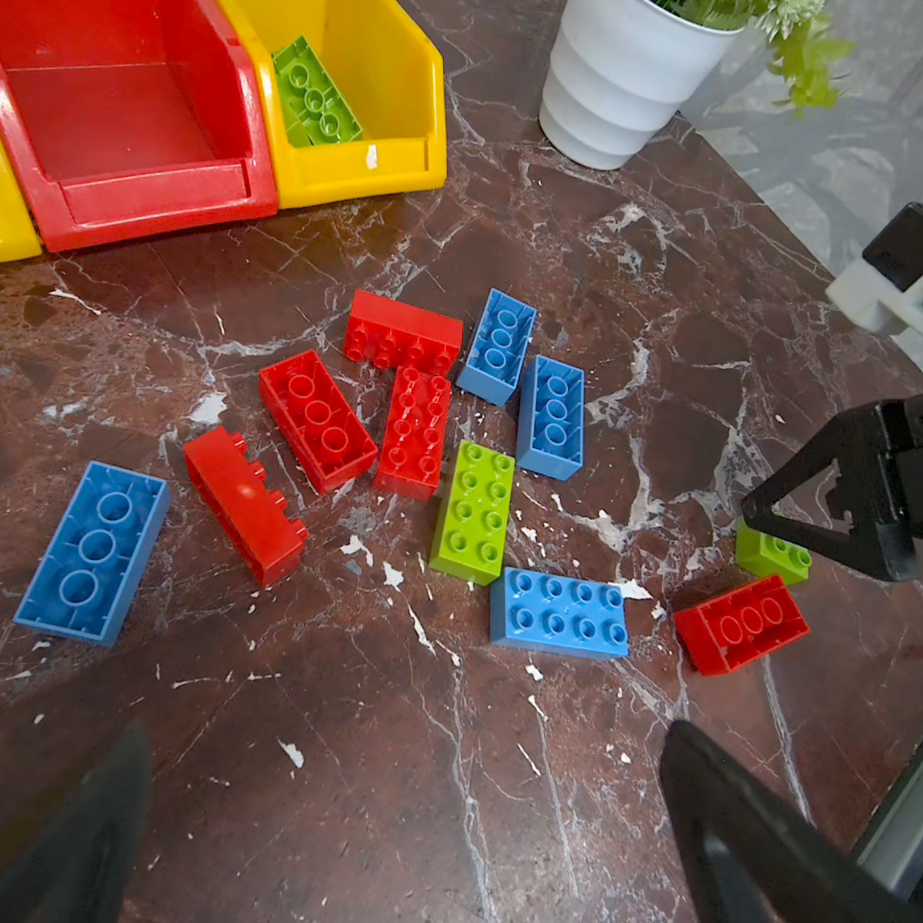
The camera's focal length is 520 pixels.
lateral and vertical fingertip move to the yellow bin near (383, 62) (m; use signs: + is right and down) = [-0.013, -0.154]
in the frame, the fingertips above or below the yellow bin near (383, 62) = below
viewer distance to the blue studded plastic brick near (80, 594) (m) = 0.205
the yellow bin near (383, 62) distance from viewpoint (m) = 0.352
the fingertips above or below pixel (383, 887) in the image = above
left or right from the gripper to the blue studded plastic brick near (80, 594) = left
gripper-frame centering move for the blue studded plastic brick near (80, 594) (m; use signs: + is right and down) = [-0.128, 0.050]
